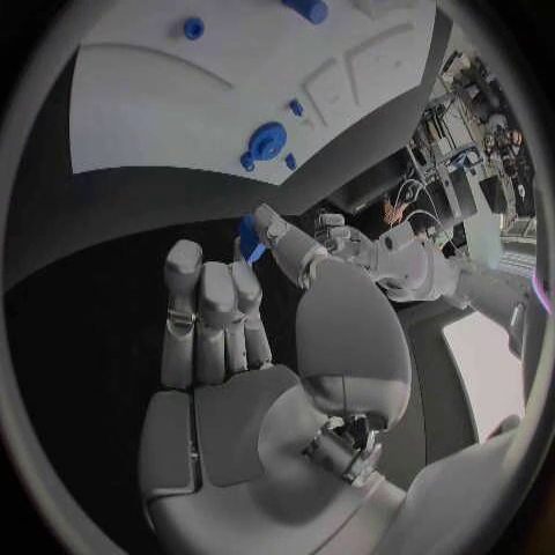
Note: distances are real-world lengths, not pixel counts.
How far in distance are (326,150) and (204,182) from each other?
0.947 feet

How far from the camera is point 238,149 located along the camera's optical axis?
0.20 meters

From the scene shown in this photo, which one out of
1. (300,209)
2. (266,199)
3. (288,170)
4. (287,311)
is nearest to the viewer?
(288,170)

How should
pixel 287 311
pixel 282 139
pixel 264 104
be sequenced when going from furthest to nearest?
pixel 287 311 > pixel 282 139 > pixel 264 104

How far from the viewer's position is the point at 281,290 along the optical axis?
1.14m

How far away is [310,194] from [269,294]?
0.61 meters

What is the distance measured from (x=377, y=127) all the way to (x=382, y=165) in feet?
3.66

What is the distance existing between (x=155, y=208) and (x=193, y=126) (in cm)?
14.8

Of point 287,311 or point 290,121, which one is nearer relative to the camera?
point 290,121

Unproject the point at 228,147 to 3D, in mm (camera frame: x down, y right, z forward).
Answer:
(-147, -64, 187)

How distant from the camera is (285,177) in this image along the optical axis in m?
0.35

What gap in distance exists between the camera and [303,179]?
0.43m

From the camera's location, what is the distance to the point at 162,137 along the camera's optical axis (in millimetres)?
117

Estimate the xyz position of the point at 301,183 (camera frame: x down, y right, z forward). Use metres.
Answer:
(-0.231, 0.085, 0.444)

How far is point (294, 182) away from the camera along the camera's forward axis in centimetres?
41.5

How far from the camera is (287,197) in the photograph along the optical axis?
1.633 feet

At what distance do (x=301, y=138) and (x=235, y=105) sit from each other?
145mm

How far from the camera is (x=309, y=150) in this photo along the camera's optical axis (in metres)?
0.28

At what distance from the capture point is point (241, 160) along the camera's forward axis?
0.21 meters

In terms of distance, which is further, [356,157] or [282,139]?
[356,157]

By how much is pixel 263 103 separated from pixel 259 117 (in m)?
0.02

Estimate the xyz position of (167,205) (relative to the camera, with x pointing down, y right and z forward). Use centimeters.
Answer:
(-10.1, -18.9, 22.8)

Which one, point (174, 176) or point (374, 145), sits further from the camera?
point (374, 145)
